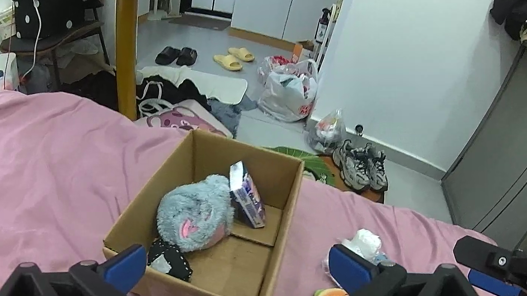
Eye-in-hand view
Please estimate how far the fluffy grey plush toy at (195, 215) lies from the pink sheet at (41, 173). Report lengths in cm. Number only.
27.2

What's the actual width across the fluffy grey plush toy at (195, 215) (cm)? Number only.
8.6

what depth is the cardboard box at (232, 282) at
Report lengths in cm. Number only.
30.7

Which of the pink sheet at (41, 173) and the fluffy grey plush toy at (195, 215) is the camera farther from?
pink sheet

